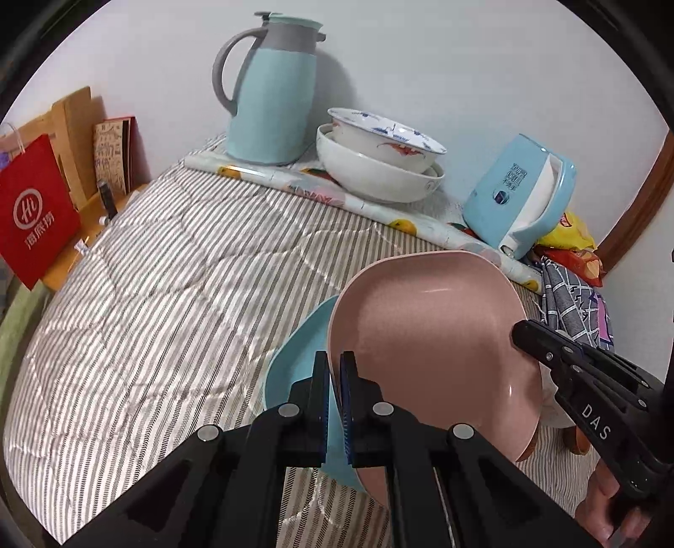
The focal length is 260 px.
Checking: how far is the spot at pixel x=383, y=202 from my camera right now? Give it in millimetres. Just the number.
327

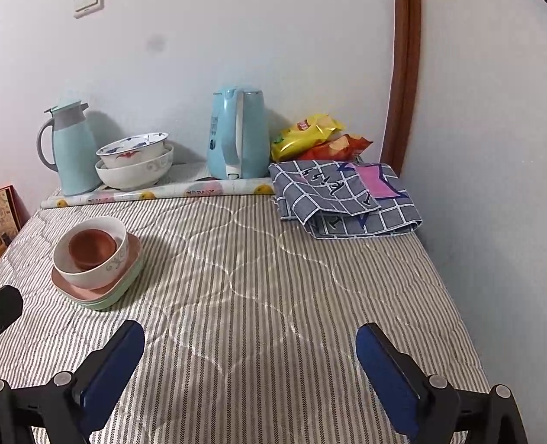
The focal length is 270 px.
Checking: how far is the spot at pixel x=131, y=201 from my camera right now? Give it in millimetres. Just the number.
527

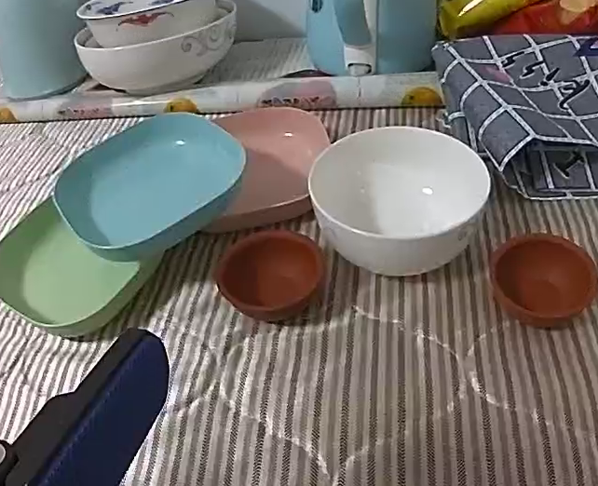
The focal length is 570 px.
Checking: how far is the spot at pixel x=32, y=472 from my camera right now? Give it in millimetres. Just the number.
76

